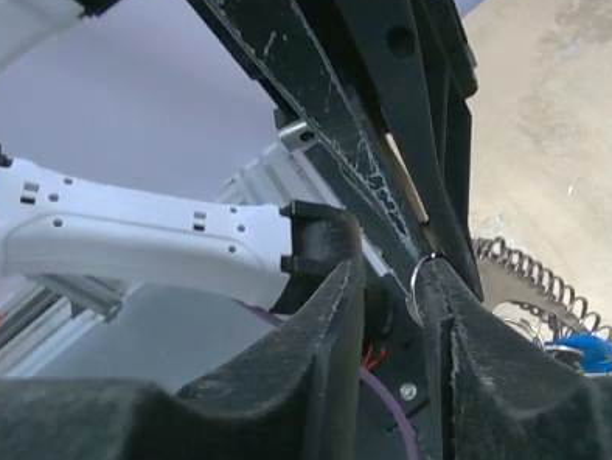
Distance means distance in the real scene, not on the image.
Distance, the point at 437,257 to the point at 403,404? 35.2 cm.
If you measured straight from the point at 227,97 to the point at 494,45 with a ruler, what would you get? 30.9 cm.
depth check: the point at 227,97 vs the point at 462,261, which is farther The point at 227,97.
Distance of the point at 403,404 from the lens? 50.3 cm.
Can you tell how far the point at 494,45 is from the camera? 66.4 cm.
As seen in the photo, which lies farther from the camera: the point at 437,257 or the point at 126,87? The point at 126,87.
